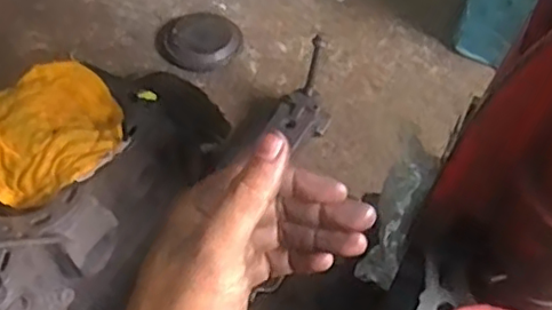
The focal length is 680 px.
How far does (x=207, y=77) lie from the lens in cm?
108.1

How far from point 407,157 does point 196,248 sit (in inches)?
14.33

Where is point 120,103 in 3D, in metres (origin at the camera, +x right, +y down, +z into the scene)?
(-0.160, -0.053, 0.700)

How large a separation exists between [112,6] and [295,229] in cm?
92.3

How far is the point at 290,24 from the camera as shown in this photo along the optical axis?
118.4 cm

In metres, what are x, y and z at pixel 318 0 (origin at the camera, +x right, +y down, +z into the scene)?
(0.074, -0.272, 1.224)

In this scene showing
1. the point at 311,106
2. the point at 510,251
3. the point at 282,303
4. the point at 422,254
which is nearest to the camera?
the point at 510,251

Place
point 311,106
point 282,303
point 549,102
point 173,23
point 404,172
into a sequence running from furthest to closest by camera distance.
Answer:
point 173,23, point 311,106, point 282,303, point 404,172, point 549,102

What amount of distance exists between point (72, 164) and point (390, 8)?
0.75 metres

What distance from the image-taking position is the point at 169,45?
111.8 cm

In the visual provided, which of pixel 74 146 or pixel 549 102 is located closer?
pixel 549 102

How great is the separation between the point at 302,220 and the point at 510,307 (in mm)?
223

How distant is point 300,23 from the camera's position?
1.19 metres

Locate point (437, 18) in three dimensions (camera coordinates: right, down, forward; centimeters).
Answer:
(27.3, -23.1, 118.9)

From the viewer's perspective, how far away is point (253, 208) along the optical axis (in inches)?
11.48

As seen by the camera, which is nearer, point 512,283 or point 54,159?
point 512,283

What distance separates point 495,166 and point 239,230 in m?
0.22

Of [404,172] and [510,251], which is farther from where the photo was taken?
[404,172]

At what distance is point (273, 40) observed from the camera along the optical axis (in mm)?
1153

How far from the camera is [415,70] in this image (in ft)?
3.69

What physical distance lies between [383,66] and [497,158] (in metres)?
0.71

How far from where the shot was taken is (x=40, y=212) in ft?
2.00

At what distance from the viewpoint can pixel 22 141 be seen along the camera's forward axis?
2.116 ft
